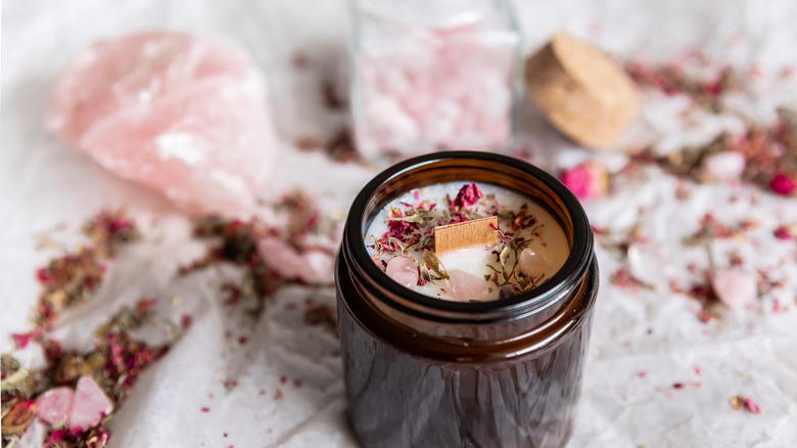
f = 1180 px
> Is the gap between the camera and the cork lid smaller than 0.3 m?
No.
> Need the closer of the large rose quartz chunk and the candle in amber jar at (475, 259) to the camera.
The candle in amber jar.
> Is it more than 0.19 m from the camera to the jar rim?
Yes.
> What's the distance from my viewpoint to the point at (736, 65)? Measure in metres.
0.545 m.
> What is the distance between the camera and the point at (407, 140)? Measure in metres.
0.503 m.
